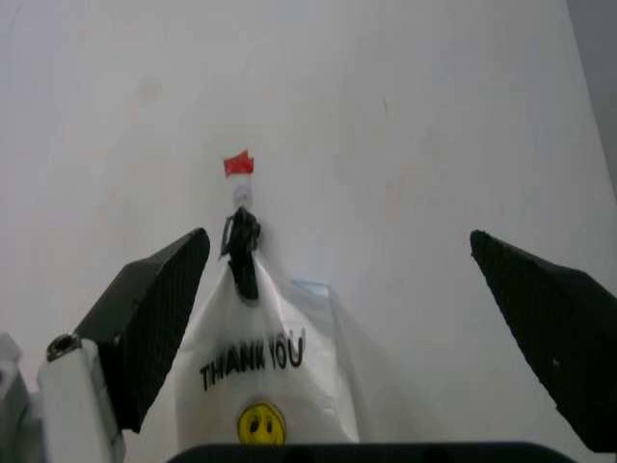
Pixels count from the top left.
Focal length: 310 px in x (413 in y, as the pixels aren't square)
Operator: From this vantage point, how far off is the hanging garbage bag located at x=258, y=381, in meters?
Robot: Around 0.505 meters
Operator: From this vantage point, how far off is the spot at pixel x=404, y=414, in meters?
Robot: Around 0.433 meters
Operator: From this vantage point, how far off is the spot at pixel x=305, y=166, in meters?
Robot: Around 0.511 meters
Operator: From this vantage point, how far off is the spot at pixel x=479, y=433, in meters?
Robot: Around 0.401 meters
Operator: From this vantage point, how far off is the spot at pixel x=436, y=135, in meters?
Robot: Around 0.444 meters
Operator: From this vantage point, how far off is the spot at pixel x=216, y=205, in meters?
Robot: Around 0.566 meters
